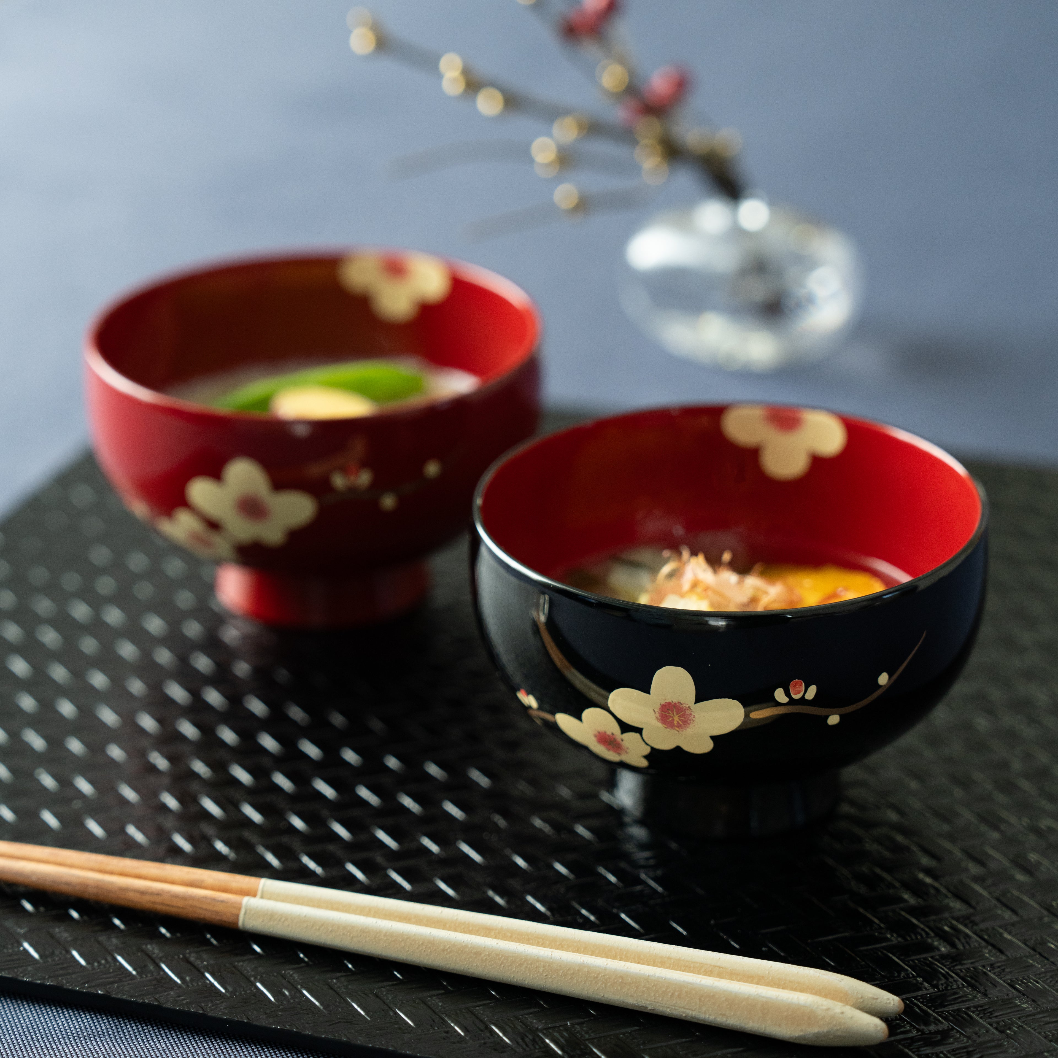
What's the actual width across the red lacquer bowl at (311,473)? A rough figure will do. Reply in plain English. From the image, the width of the red lacquer bowl at (311,473) is estimated at 115 mm.
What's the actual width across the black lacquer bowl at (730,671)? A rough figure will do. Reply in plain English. From the image, the width of the black lacquer bowl at (730,671) is estimated at 110 mm.
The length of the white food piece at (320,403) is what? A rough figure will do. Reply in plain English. The longest side of the white food piece at (320,403) is approximately 29 mm.
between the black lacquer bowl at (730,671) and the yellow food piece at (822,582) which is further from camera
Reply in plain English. Between the black lacquer bowl at (730,671) and the yellow food piece at (822,582), the more distant from the lens is the yellow food piece.
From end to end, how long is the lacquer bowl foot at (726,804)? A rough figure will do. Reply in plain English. A ruler laid along the lacquer bowl foot at (726,804) would read about 50 mm.
